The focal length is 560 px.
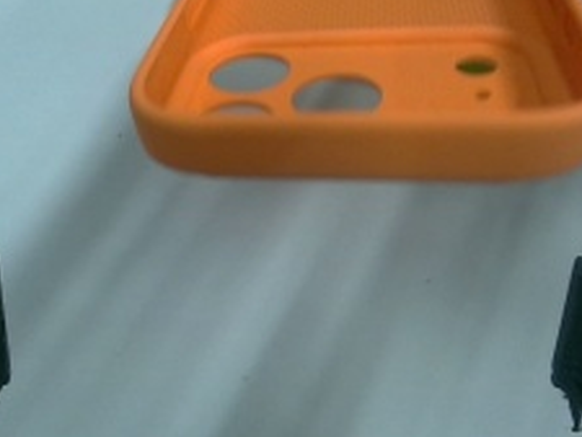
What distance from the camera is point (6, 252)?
0.18 m

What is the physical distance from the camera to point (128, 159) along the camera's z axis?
0.21 m

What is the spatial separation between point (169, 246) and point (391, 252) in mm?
79

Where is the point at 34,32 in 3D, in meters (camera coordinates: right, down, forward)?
(-0.111, -0.081, 0.235)

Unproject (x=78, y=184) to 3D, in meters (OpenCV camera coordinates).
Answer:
(-0.079, -0.013, 0.202)

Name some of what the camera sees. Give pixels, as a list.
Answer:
- case (381, 96)

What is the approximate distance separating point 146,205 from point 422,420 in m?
0.12

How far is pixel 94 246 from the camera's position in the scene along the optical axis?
0.19 m

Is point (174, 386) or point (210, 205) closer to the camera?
point (174, 386)

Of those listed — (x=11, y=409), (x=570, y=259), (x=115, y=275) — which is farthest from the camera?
(x=570, y=259)

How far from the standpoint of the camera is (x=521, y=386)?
18.8 centimetres

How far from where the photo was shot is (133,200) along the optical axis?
0.20 metres

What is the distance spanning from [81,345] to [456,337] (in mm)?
124

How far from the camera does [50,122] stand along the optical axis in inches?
8.38

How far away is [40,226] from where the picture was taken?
192 mm

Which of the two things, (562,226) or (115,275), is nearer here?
(115,275)

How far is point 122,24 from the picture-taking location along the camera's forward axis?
242mm

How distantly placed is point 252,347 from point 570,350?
0.362 feet
